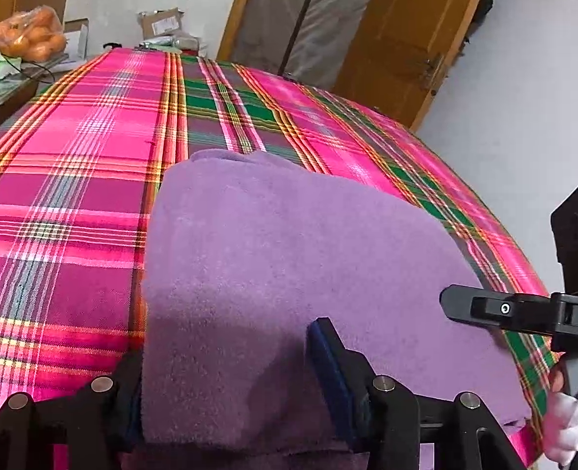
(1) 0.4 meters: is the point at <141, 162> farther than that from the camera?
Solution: No
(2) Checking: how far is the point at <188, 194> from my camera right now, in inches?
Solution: About 5.4 inches
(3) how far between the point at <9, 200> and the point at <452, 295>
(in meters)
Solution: About 0.281 meters
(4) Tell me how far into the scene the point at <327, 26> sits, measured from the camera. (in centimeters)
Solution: About 169.3 centimeters
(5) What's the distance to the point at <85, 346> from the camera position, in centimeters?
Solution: About 9.9 centimeters
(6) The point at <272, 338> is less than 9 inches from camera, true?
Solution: Yes
